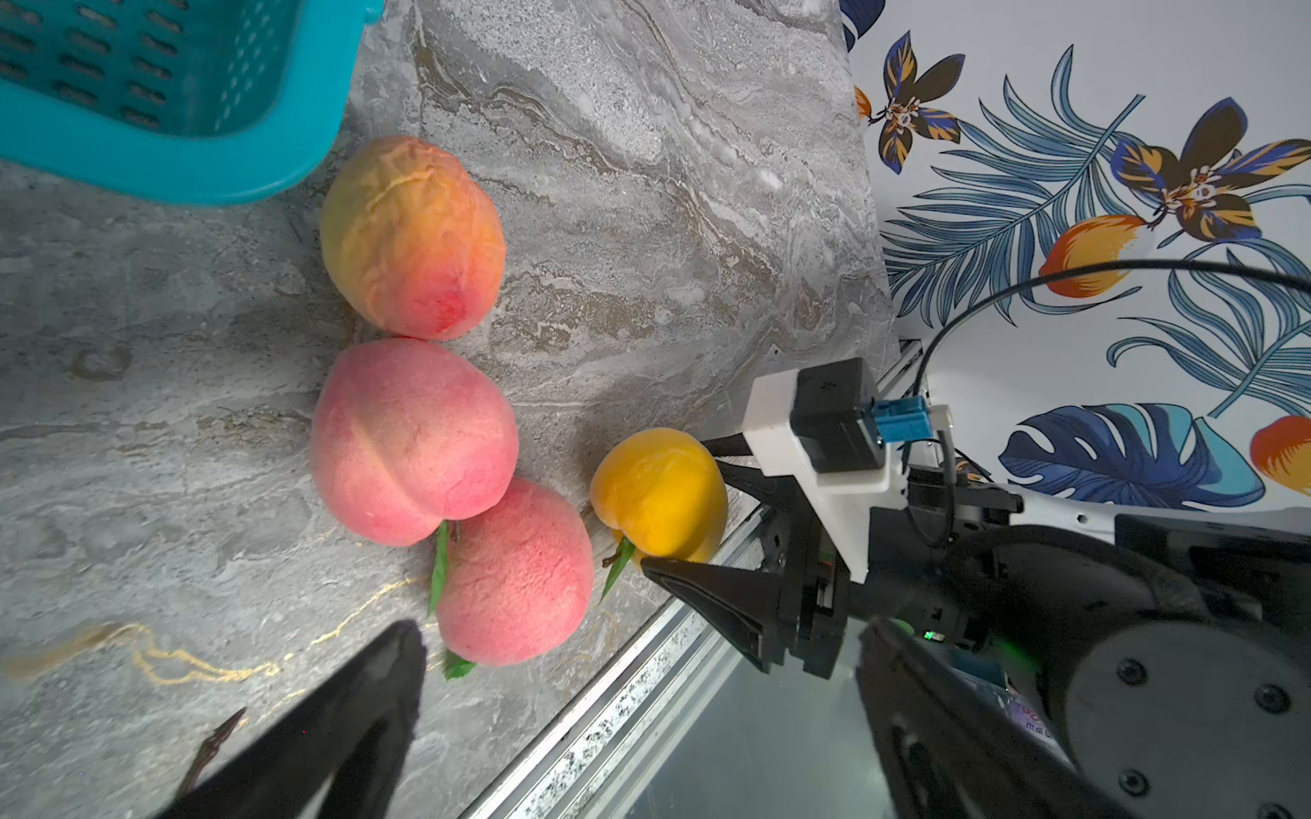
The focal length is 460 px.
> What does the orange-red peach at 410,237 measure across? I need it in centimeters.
Roughly 6.5 cm.
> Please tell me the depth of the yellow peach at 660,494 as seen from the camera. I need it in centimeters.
Roughly 24.6 cm.
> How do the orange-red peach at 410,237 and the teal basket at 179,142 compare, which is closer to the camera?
The teal basket.
